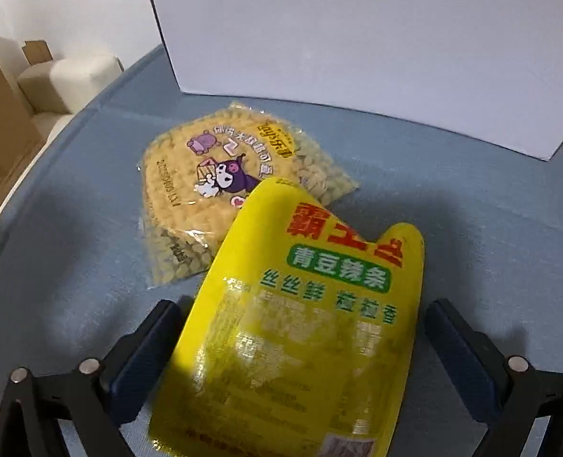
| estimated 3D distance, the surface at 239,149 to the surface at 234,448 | 5.0 in |
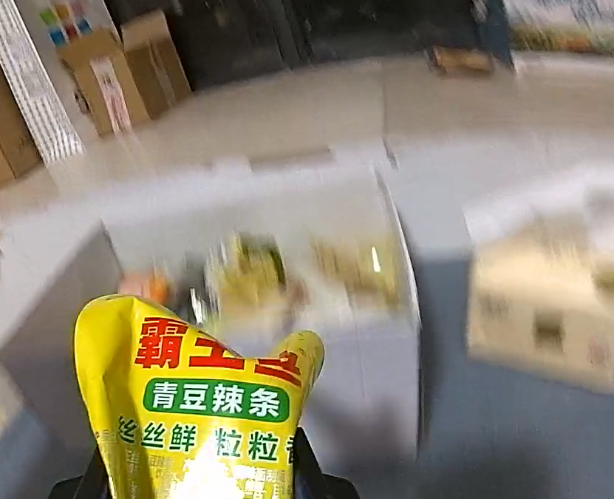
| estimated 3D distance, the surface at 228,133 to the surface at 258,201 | 8.1 in |
